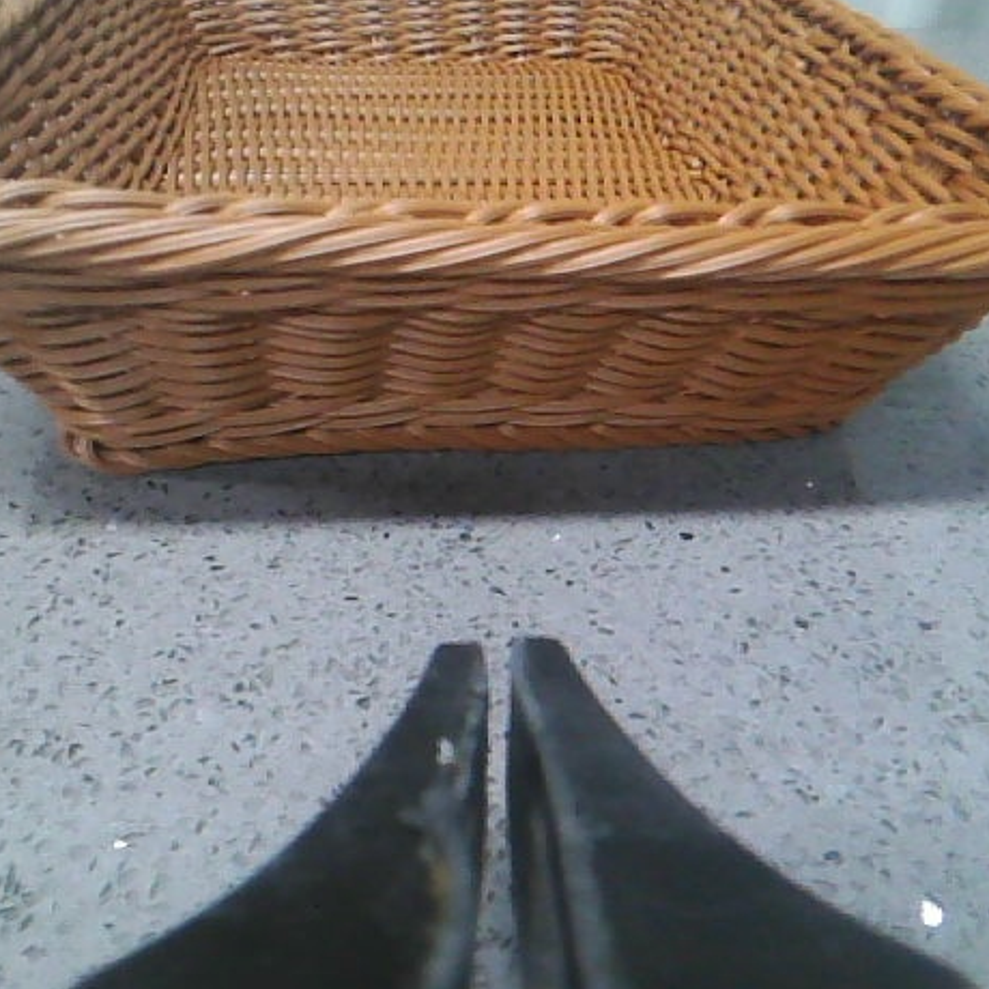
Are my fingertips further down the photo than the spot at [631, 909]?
No.
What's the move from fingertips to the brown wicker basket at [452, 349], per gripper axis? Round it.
1 cm left, 2 cm up and 9 cm forward.
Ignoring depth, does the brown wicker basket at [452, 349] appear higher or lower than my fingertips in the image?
Higher.
